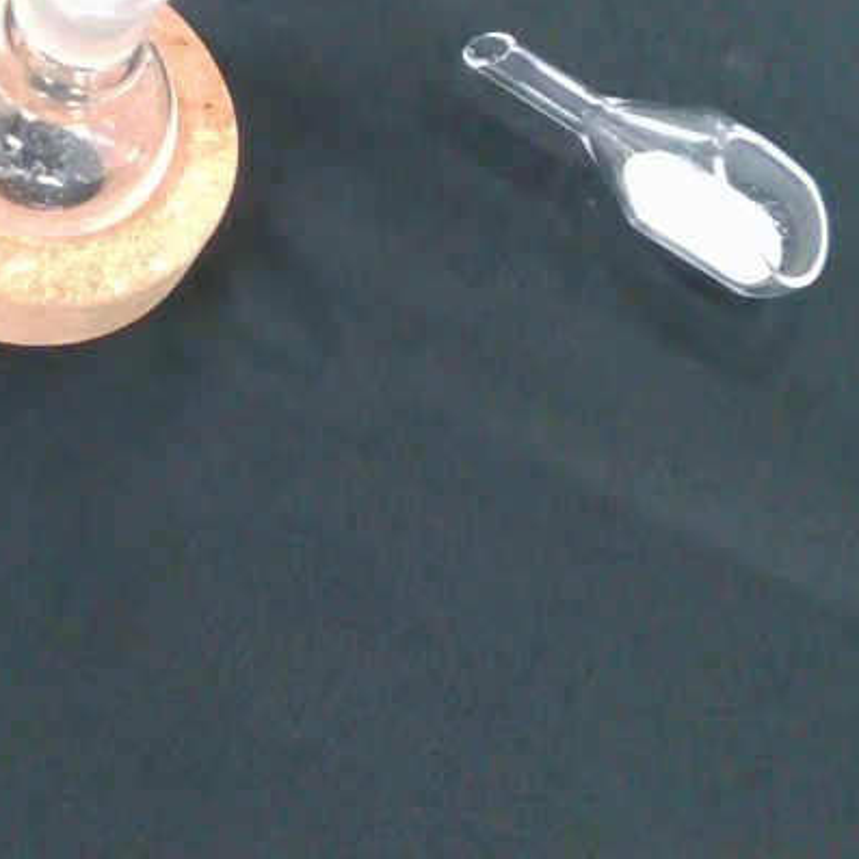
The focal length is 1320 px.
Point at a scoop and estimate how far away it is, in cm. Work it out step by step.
Pixel: (699, 210)
Opposite edges: (478, 37), (822, 266)
Span in pixels = √((822 − 478)² + (266 − 37)²) = 413 px
Physical span ≈ 10.7 cm
Distance from the camera = focal length × physical span ÷ span in pixels = 1320 × 10.7 ÷ 413 = 34.2 cm
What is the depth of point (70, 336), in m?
0.28
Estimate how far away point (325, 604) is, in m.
0.29
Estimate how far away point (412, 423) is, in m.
0.31
